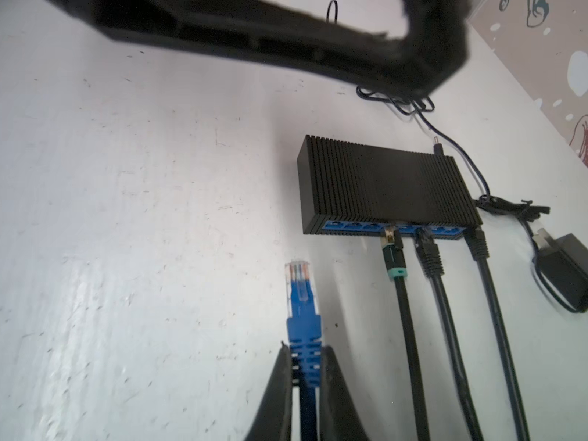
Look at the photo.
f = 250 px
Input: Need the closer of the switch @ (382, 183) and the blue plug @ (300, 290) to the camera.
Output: The blue plug
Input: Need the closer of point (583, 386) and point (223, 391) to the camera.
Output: Point (223, 391)
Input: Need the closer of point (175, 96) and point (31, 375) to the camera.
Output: Point (31, 375)
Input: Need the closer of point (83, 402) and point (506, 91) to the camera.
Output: Point (83, 402)
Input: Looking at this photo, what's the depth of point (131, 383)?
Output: 4.9 inches
